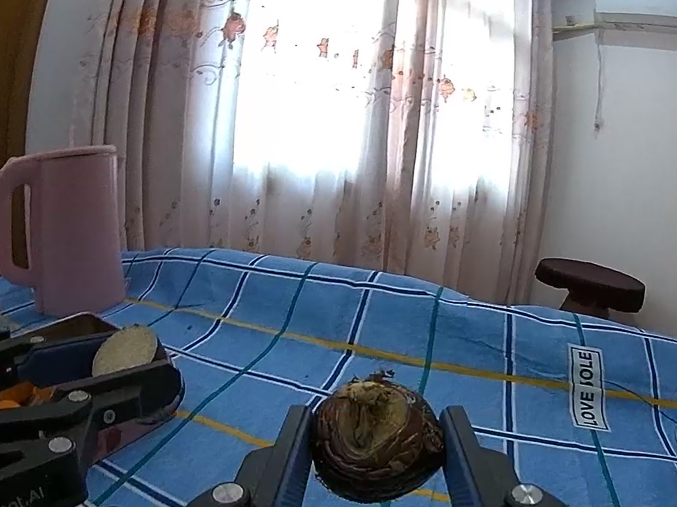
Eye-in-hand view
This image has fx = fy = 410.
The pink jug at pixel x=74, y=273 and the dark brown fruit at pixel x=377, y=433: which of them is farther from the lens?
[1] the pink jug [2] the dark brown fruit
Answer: 1
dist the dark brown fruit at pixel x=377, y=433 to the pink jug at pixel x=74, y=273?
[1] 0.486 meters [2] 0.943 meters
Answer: 1
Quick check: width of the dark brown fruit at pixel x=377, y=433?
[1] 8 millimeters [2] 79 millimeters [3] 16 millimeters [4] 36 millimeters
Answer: 4
